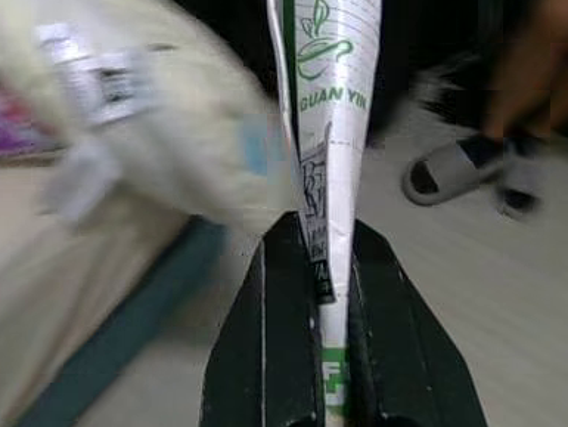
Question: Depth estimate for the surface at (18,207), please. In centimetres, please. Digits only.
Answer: 60.7

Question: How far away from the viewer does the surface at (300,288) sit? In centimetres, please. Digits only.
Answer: 8.0

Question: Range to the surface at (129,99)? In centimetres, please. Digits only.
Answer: 56.5

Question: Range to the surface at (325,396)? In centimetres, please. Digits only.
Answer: 7.7

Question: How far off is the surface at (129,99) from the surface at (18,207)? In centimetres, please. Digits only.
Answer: 16.5

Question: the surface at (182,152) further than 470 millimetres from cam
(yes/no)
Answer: Yes

